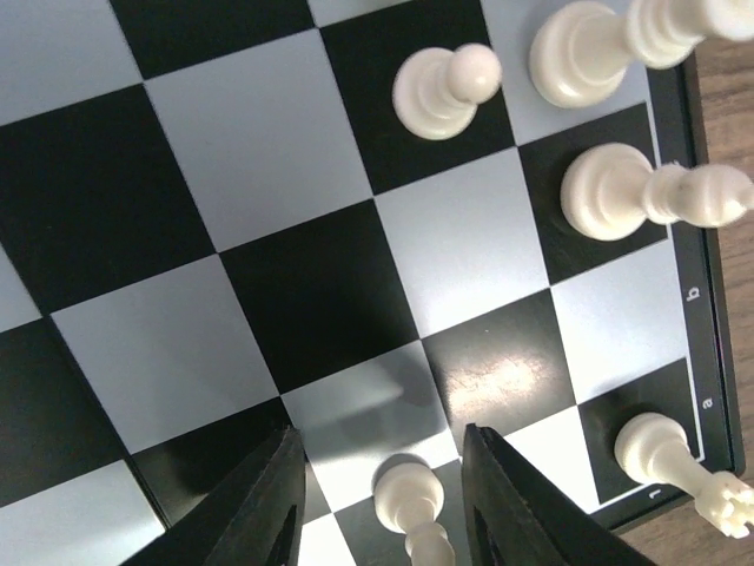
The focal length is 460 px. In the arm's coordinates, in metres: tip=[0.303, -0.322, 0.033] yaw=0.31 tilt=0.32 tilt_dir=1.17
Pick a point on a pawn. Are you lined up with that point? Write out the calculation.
Pawn: at (441, 85)
Where the gripper would land: (377, 437)
Offset right in the picture ≈ 0.008 m
Offset up in the picture ≈ 0.070 m
Picture right, in the arm's axes = (cos(yaw), sin(yaw)) = (cos(0.31), sin(0.31)) = (0.952, 0.305)
Picture up, in the arm's axes = (-sin(yaw), cos(yaw)) = (-0.305, 0.952)
Move = offset right · picture right + offset up · picture up = 0.008 · (0.952, 0.305) + 0.070 · (-0.305, 0.952) = (-0.014, 0.069) m
New position = tip + move = (0.303, -0.322) + (-0.014, 0.069) = (0.289, -0.253) m
Distance to move = √((-0.014)² + 0.069²) = 0.070 m
Lined up (within 0.02 m)? 0.070 ≥ 0.02, so no
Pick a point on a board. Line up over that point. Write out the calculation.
Board: at (239, 258)
Where the gripper would land: (377, 437)
Offset right in the picture ≈ -0.027 m
Offset up in the picture ≈ 0.040 m
Picture right, in the arm's axes = (cos(yaw), sin(yaw)) = (cos(0.31), sin(0.31)) = (0.952, 0.305)
Picture up, in the arm's axes = (-sin(yaw), cos(yaw)) = (-0.305, 0.952)
Move = offset right · picture right + offset up · picture up = -0.027 · (0.952, 0.305) + 0.040 · (-0.305, 0.952) = (-0.038, 0.030) m
New position = tip + move = (0.303, -0.322) + (-0.038, 0.030) = (0.265, -0.292) m
Distance to move = √((-0.038)² + 0.030²) = 0.048 m
Lined up before the move (within 0.02 m)? 0.048 ≥ 0.02, so no
